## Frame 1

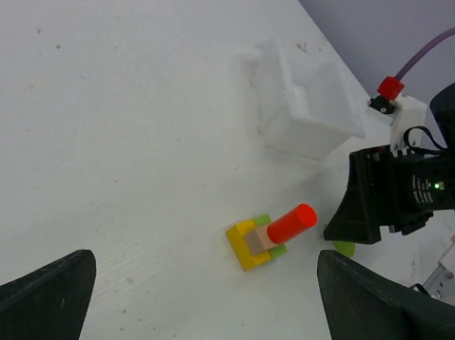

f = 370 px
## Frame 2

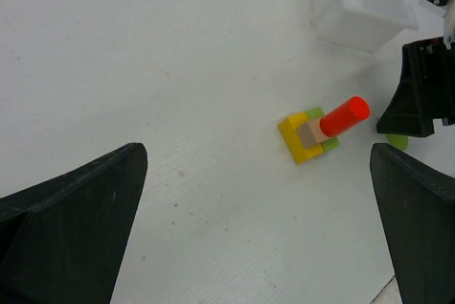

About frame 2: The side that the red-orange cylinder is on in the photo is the right.
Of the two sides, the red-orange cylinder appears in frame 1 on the right.
